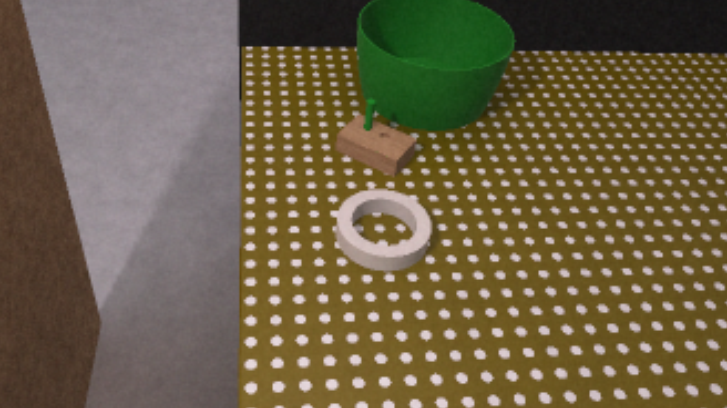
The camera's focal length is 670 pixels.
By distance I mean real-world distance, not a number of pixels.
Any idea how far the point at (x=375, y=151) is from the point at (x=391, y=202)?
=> around 8.8 centimetres
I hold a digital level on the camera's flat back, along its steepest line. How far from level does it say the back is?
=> around 47 degrees
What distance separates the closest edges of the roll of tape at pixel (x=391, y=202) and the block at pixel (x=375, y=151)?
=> around 5.3 centimetres
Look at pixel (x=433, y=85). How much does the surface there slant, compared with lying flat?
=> around 85 degrees
